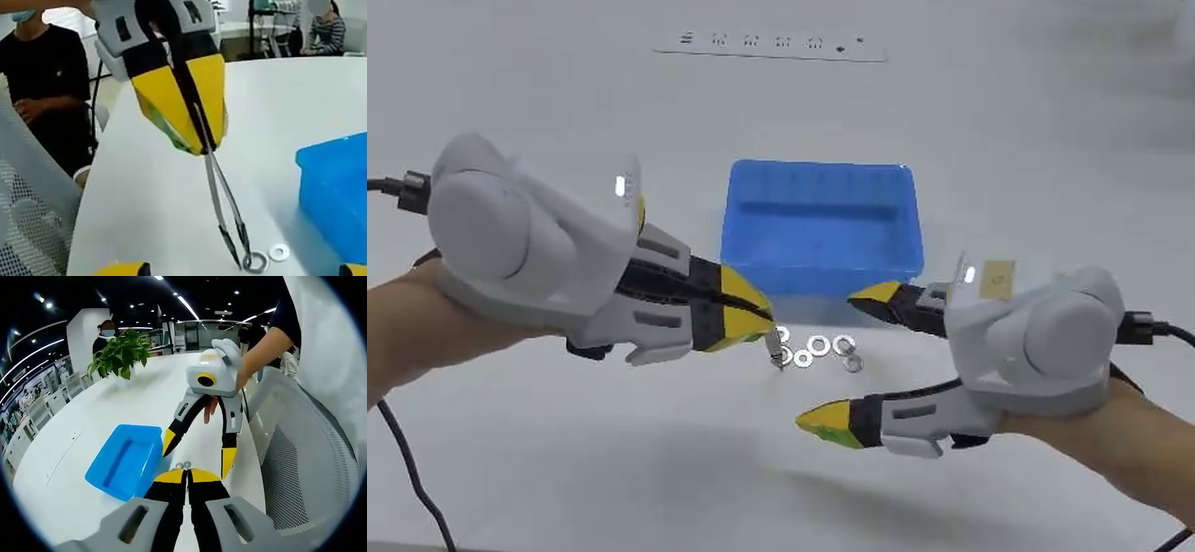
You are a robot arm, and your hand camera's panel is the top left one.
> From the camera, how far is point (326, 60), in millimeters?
690 mm
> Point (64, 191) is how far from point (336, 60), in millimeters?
842 mm
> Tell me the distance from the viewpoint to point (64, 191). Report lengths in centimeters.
25.3 cm
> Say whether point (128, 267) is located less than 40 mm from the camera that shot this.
no
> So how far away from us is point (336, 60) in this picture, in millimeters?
688 mm
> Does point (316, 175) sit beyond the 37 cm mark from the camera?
no
